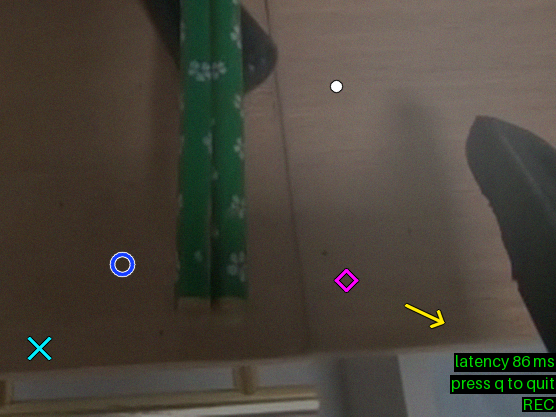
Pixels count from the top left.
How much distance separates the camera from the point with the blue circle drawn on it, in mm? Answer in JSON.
{"answer_mm": 157}
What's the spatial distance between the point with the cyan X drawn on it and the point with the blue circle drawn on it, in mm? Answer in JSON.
{"answer_mm": 27}
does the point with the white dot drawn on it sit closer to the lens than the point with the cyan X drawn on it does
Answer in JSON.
{"answer": false}
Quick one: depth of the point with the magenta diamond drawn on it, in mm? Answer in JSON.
{"answer_mm": 167}
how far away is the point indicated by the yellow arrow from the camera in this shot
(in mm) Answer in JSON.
{"answer_mm": 168}
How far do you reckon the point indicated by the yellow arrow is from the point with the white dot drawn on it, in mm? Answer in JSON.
{"answer_mm": 66}
